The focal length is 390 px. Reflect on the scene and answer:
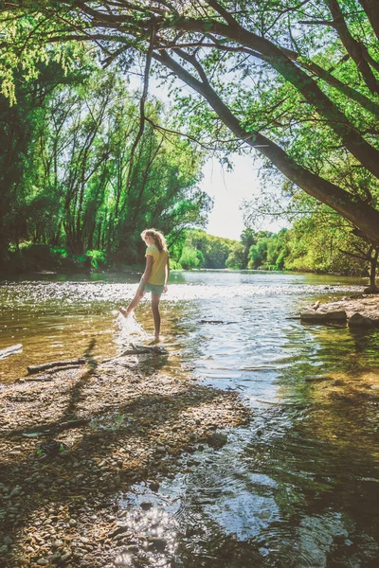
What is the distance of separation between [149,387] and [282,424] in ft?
7.13

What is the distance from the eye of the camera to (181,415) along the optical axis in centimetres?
486

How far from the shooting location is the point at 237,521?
2.84m

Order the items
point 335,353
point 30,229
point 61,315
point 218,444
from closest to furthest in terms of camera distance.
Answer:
1. point 218,444
2. point 335,353
3. point 61,315
4. point 30,229

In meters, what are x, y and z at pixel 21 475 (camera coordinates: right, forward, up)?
(-1.40, 3.29, -1.60)

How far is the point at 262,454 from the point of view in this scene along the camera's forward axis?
12.7 ft

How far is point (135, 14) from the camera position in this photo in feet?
22.3

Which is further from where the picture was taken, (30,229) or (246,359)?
(30,229)

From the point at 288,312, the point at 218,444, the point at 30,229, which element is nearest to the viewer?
the point at 218,444

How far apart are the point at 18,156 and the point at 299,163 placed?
33820 millimetres

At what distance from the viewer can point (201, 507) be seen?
2.99m

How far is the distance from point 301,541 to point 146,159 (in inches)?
2113

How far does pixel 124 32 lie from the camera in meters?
7.46

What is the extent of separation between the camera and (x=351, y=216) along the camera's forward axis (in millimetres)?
7465

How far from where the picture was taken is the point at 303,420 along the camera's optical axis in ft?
15.7

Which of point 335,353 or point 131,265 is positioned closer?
point 335,353

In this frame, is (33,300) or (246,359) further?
(33,300)

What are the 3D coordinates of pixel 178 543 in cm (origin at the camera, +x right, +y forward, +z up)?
(-7, 258, -170)

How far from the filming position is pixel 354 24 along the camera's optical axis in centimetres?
893

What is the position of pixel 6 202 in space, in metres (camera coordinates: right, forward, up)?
(-16.42, 35.34, 7.34)

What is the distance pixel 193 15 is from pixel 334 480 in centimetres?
817

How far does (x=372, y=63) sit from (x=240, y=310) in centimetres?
1120

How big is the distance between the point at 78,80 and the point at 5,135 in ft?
94.6
